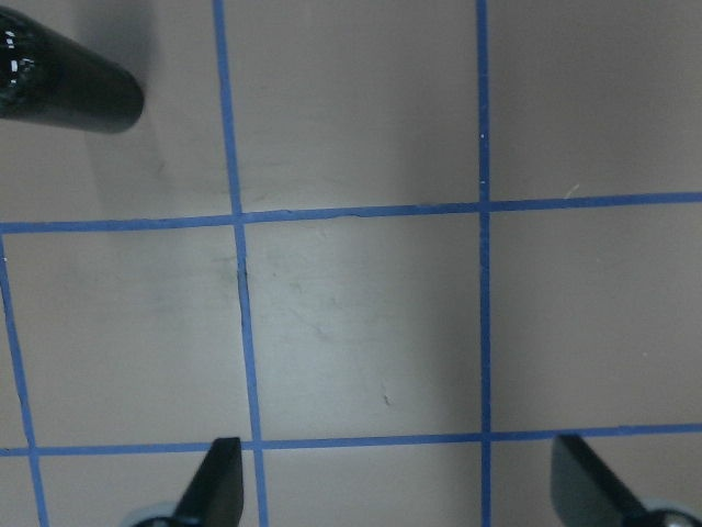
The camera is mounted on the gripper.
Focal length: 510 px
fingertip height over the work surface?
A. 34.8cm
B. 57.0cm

A. 34.8cm

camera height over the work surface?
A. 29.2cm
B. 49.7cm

B. 49.7cm

